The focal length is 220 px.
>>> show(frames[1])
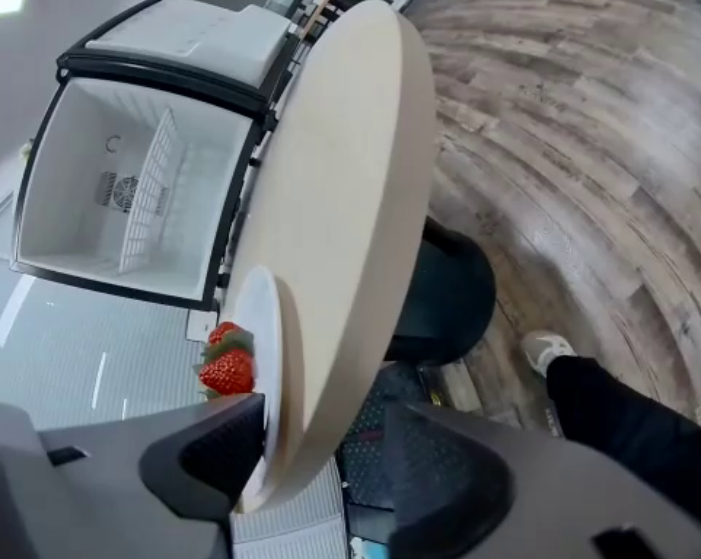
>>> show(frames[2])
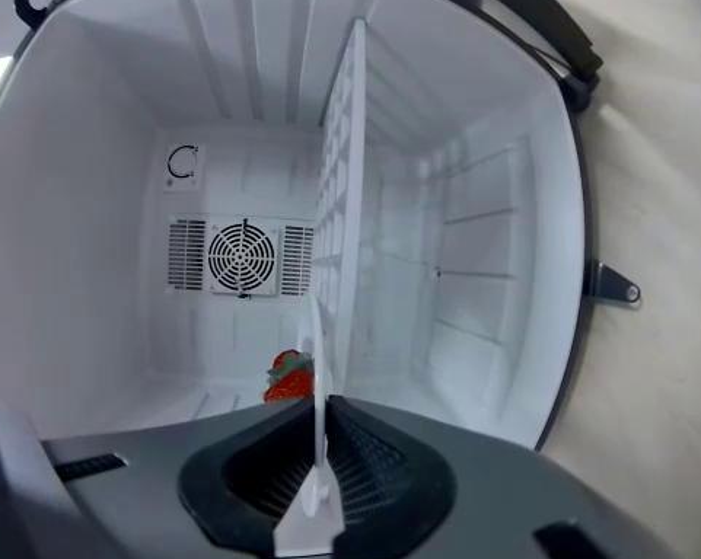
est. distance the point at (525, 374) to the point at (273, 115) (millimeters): 377
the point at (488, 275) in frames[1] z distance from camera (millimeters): 714
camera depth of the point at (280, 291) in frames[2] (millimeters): 268
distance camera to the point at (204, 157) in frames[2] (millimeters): 228
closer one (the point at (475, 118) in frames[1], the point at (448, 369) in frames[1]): point at (448, 369) in frames[1]
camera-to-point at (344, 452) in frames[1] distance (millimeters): 796
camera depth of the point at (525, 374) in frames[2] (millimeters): 160
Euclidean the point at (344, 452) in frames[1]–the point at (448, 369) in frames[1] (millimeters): 566
